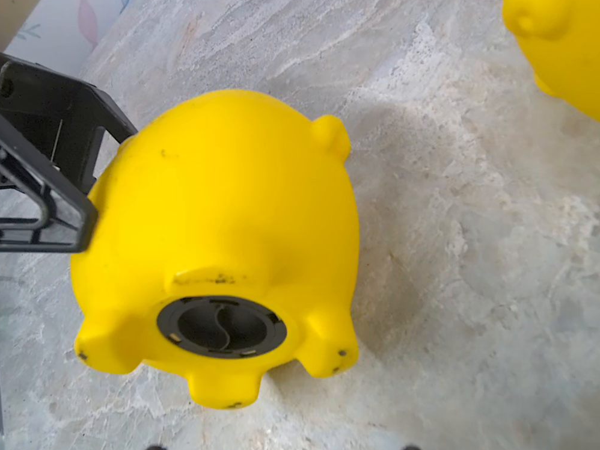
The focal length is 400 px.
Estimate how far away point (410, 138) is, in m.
0.200
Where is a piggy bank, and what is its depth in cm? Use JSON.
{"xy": [213, 275], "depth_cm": 11.1}
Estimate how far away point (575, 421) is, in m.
0.127
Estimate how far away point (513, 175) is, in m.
0.166
